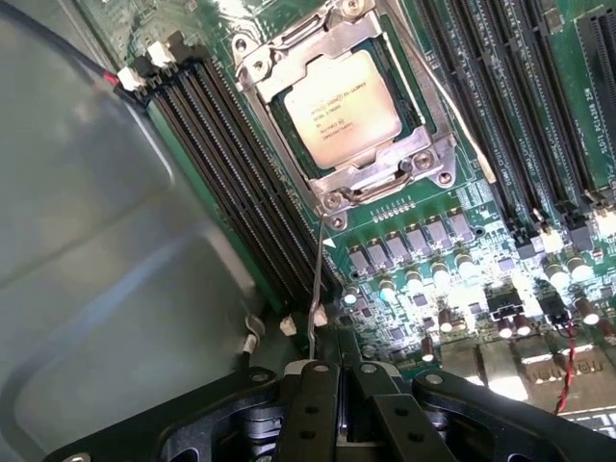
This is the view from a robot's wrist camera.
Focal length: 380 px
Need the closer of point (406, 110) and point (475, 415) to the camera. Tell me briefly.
Closer: point (475, 415)
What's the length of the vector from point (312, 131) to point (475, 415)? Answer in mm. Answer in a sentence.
It's about 128 mm.
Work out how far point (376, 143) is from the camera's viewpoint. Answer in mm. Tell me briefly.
Estimated at 168 mm.
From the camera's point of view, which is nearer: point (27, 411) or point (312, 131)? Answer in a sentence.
Point (27, 411) is the nearer one.
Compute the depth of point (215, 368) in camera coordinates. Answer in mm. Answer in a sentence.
The depth is 182 mm.
